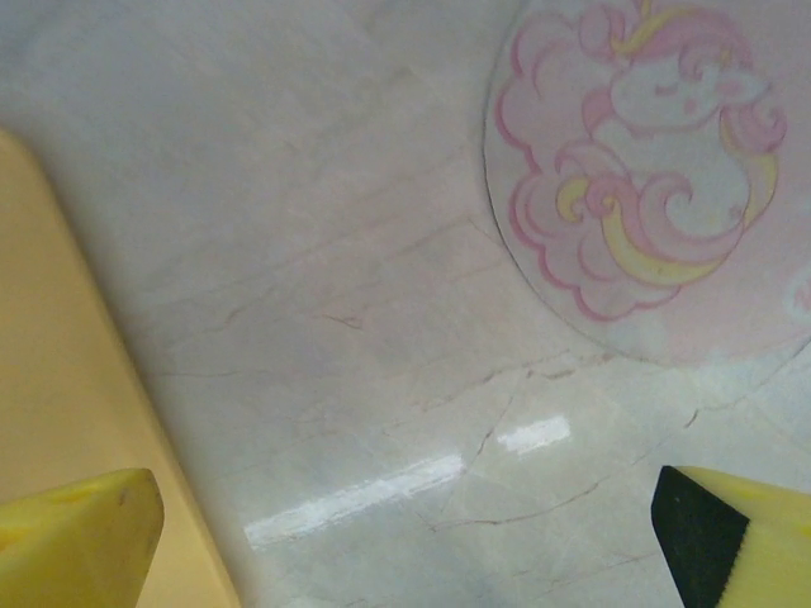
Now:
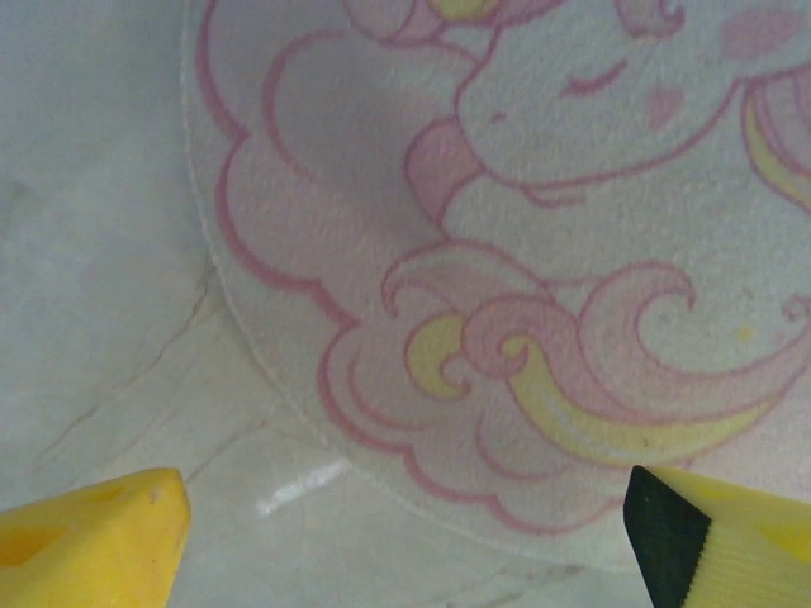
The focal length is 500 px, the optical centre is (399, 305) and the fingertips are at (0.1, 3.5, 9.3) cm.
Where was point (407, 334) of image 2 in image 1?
[561, 183]
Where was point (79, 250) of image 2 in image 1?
[419, 105]
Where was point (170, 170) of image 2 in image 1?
[482, 82]
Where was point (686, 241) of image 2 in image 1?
[691, 166]
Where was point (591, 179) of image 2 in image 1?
[657, 129]
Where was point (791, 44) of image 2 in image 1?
[740, 95]
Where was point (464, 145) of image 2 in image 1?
[609, 101]
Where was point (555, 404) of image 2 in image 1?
[620, 238]
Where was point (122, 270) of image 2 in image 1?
[435, 121]
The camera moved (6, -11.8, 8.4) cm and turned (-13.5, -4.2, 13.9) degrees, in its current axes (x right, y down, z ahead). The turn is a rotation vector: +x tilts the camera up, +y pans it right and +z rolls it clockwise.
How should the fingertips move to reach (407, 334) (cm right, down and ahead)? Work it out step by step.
Same point in image 1: (561, 183)
Lens distortion: small
Corrected for the turn = (561, 183) rotated by (13.5, 4.2, -13.9) degrees = (567, -3)
Parallax in y = -3 - 334 = -337 px
Pixels from centre = -3 - 305 = -308 px
Depth = (focal length * move down - pixels from centre * move ahead) / parallax = (500 * (-11.8) - (-308) * 8.4) / (-337) = (-5900 - (-2587.2)) / (-337) = -3312.8 / (-337) = 9.8 cm
Right of the camera = (x - centre x) * depth / focal length = (407 - 399) * 9.8 / 500 = 0.2 cm
Down from the camera = (y - centre y) * depth / focal length = (334 - 305) * 9.8 / 500 = 0.6 cm
From the fingertips = (right, down, depth) - fingertips = (0.2, 0.6, 9.8) - (0.1, 3.5, 9.3) = (0.1, -2.9, 0.5) cm
Would closing now pinch that exact spot? no
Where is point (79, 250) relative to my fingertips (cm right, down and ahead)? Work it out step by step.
Same point in image 1: (419, 105)
Lens distortion: small
Corrected for the turn = (419, 105) rotated by (13.5, 4.2, -13.9) degrees = (390, -52)
Parallax in x = 390 - 79 = 311 px
Pixels from centre = 390 - 399 = -9 px
Depth = (focal length * move right - pixels from centre * move ahead) / parallax = (500 * 6 - (-9) * 8.4) / 311 = (3000 - (-75.6)) / 311 = 3075.6 / 311 = 9.9 cm
Right of the camera = (x - centre x) * depth / focal length = (79 - 399) * 9.9 / 500 = -6.3 cm
Down from the camera = (y - centre y) * depth / focal length = (250 - 305) * 9.9 / 500 = -1.1 cm
From the fingertips = (right, down, depth) - fingertips = (-6.3, -1.1, 9.9) - (0.1, 3.5, 9.3) = (-6.4, -4.6, 0.6) cm
Would closing now pinch that exact spot? no
